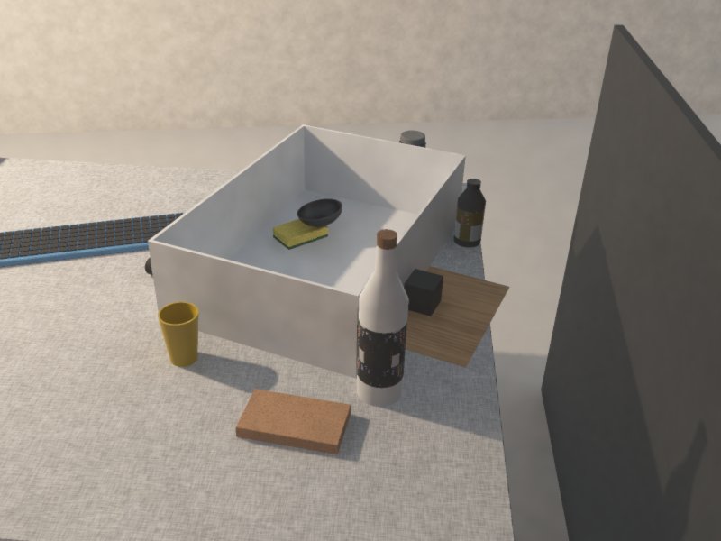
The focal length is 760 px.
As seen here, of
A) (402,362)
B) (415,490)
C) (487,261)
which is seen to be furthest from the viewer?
(487,261)

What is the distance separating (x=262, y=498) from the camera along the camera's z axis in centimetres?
107.1

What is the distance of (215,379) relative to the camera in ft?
4.202

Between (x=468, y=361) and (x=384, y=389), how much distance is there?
19.7 cm

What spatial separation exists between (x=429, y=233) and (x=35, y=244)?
827 mm

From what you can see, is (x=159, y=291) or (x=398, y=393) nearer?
(x=398, y=393)

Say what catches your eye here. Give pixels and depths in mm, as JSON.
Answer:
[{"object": "cup", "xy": [180, 334], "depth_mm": 1258}, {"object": "bottle", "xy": [382, 328], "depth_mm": 1149}, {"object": "box", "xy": [294, 421], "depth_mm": 1171}, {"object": "cube", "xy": [424, 291], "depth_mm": 1424}]

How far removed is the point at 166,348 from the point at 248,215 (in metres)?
0.400

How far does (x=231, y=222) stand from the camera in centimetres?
157.3

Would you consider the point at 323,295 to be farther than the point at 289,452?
Yes

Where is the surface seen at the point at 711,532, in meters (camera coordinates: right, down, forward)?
(0.483, 0.360, 1.045)

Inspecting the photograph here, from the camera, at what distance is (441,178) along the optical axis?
171.3 centimetres

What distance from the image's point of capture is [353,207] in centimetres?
180.4

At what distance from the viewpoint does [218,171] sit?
1.959 m

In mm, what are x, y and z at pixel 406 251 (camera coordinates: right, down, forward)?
(86, -36, 1404)

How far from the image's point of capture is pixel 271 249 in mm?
1635

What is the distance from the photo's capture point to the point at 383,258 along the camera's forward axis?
1109mm

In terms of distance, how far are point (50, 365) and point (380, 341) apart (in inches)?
22.92
